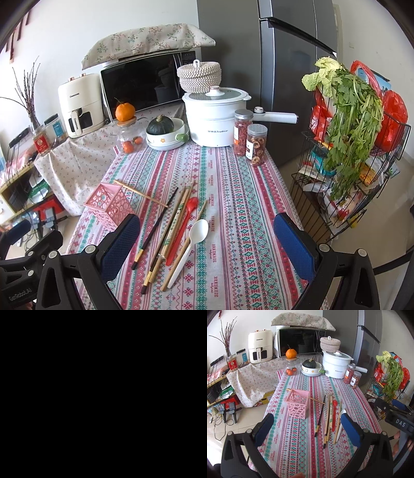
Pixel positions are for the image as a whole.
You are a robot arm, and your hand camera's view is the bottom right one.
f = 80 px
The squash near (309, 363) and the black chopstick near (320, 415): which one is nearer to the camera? the black chopstick
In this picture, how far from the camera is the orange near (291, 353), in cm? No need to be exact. 51 centimetres
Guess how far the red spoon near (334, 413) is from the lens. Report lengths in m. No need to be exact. 0.35 metres
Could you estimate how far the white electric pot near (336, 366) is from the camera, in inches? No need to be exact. 20 inches
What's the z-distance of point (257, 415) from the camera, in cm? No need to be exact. 64 centimetres
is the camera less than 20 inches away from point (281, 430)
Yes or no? yes
